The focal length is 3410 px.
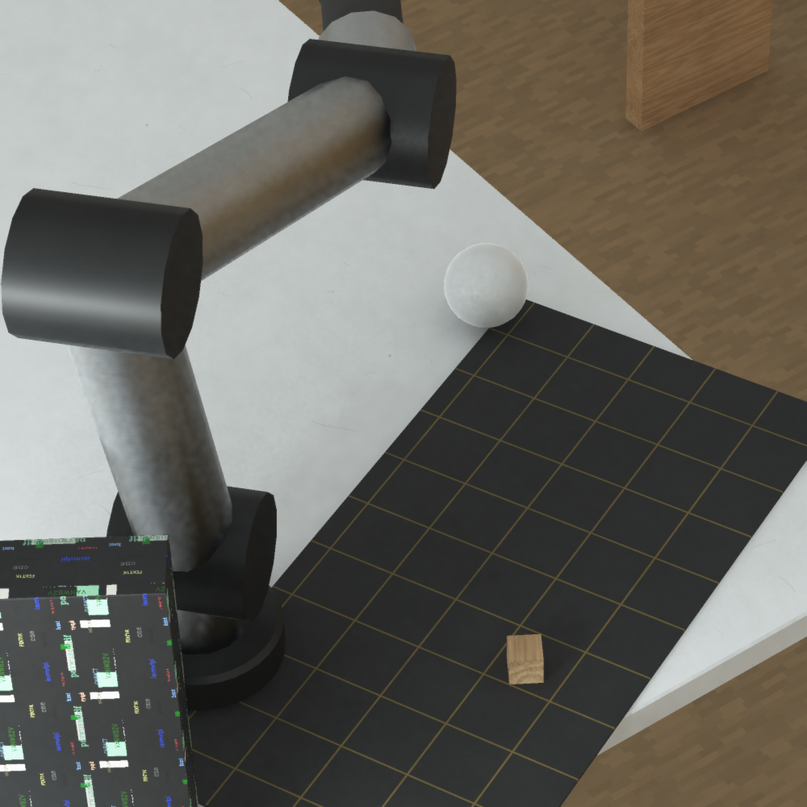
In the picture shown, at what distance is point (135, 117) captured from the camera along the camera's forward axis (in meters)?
2.924

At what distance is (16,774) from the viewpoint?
220.6 cm

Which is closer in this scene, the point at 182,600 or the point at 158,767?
the point at 158,767

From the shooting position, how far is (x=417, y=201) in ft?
9.289

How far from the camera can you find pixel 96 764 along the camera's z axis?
86.67 inches

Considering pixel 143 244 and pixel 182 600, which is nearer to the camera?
pixel 143 244

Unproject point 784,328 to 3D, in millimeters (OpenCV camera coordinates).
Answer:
(453, -89, 4054)

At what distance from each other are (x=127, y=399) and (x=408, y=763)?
0.394 m

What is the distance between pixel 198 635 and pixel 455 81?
0.429m

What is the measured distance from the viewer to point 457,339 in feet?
8.878

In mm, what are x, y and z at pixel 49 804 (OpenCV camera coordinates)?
(-231, 262, 2228)

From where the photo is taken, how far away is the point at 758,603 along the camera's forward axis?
2.488 m

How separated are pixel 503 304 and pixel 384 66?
0.389 m

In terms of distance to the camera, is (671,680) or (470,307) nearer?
(671,680)

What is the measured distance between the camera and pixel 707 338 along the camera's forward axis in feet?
13.272

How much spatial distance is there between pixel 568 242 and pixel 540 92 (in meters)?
0.299

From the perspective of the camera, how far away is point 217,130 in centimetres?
290.7
